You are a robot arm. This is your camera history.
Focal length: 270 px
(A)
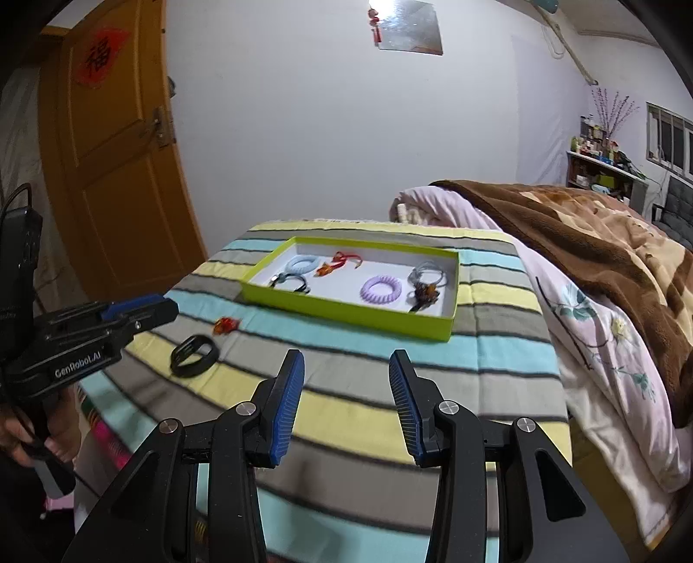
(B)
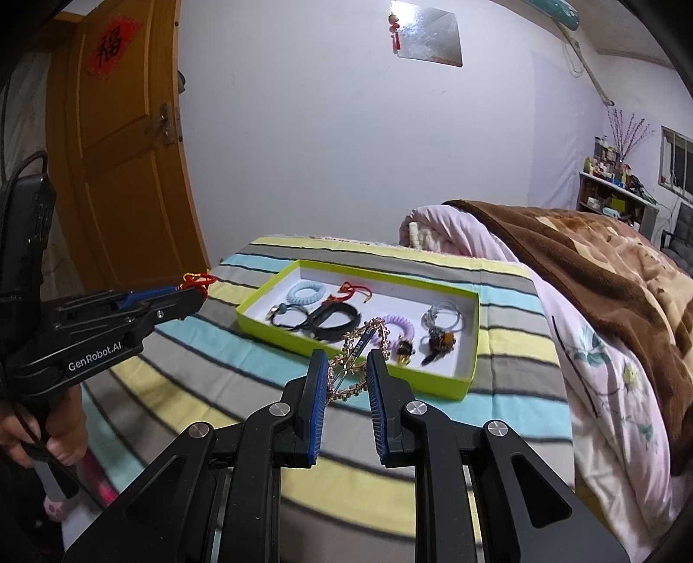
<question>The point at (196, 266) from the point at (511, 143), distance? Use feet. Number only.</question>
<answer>6.2</answer>
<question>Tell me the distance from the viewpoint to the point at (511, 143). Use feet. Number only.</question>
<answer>4.1</answer>
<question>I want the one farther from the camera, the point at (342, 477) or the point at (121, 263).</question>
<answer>point at (121, 263)</answer>
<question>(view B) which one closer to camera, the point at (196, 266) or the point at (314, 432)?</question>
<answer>point at (314, 432)</answer>
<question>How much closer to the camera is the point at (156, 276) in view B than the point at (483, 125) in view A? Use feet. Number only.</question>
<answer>0.5</answer>
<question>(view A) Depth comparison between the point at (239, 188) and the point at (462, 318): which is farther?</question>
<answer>point at (239, 188)</answer>
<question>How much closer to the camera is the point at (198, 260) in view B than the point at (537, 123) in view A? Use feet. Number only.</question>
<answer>0.7</answer>
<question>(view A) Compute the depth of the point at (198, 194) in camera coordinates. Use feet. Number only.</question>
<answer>4.1</answer>
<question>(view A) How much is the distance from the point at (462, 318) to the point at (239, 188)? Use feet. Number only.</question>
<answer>4.4</answer>
